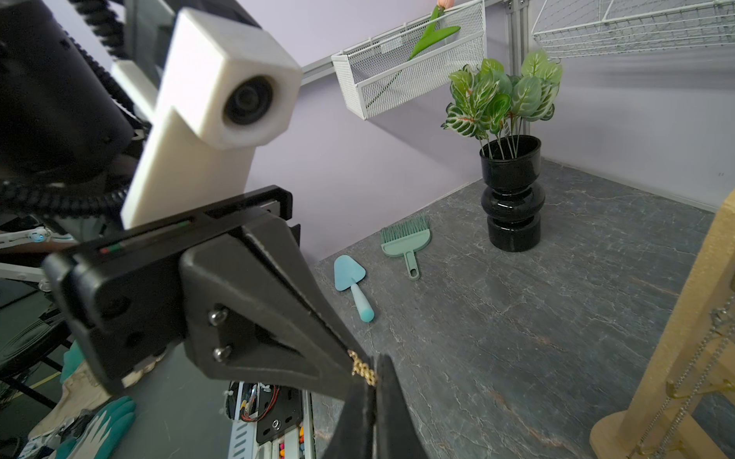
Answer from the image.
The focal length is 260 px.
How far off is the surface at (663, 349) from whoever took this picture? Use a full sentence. The distance between the camera and the surface at (663, 349) comes out to 170 millimetres.
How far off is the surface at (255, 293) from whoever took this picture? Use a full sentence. The distance between the camera and the surface at (255, 293) comes out to 102 millimetres.
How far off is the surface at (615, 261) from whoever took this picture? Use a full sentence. The distance between the camera and the surface at (615, 261) comes out to 409 millimetres.
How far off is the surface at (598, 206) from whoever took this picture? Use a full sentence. The distance between the camera and the surface at (598, 206) comes out to 502 millimetres.
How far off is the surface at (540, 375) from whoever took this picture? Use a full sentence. The distance between the camera and the surface at (540, 375) comes out to 332 millimetres.
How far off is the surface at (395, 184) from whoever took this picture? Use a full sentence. The distance between the camera and the surface at (395, 184) comes out to 688 millimetres.
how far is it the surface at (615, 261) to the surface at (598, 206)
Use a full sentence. The straight-line distance between the surface at (615, 261) and the surface at (598, 206) is 141 millimetres.
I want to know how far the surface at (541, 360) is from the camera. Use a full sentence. The surface at (541, 360) has a depth from the camera of 344 millimetres.
